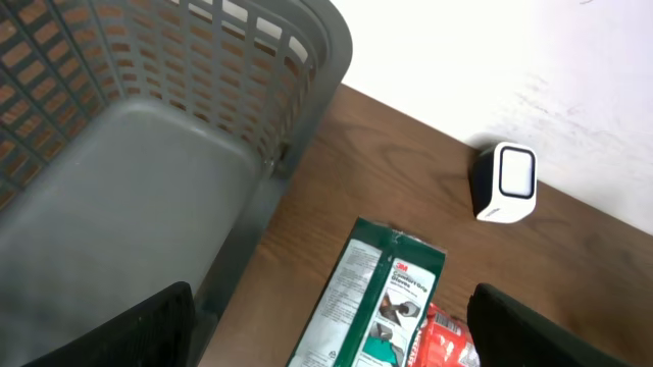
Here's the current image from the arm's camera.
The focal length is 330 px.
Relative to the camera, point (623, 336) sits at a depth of 57 cm.
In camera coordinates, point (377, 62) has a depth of 56 cm.
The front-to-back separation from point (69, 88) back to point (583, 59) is 7 cm.
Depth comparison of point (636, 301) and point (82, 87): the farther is point (636, 301).
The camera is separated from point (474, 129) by 61 cm.
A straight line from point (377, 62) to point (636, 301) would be 65 cm long.
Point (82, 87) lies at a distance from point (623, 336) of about 90 cm.
